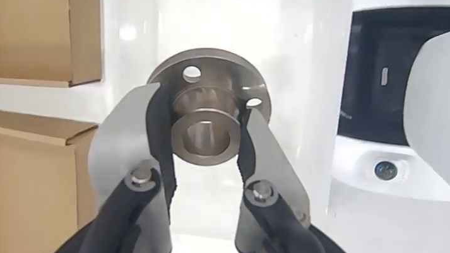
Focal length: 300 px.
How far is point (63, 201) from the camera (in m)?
0.421
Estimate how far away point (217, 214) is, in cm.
38.4
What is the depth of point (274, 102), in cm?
34.2
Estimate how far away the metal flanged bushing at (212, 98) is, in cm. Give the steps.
Real size ≈ 4.7 cm
Endpoints: (195, 50), (233, 156)
Size in pixels = √((233 − 195)² + (156 − 50)²) = 113 px
Depth = focal length × real size ÷ size in pixels = 300 × 4.7 ÷ 113 = 12.5 cm
